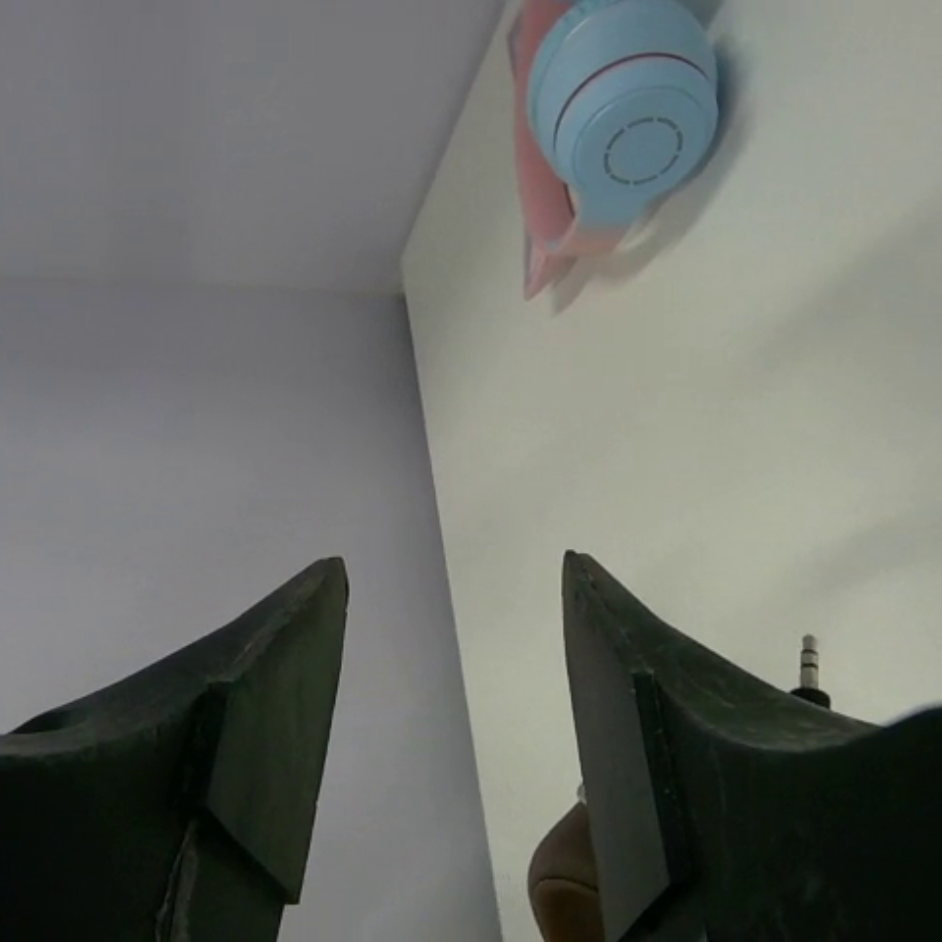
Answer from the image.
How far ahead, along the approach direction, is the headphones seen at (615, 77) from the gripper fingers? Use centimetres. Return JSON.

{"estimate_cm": 22.7}

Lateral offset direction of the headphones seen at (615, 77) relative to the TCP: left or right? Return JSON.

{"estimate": "right"}

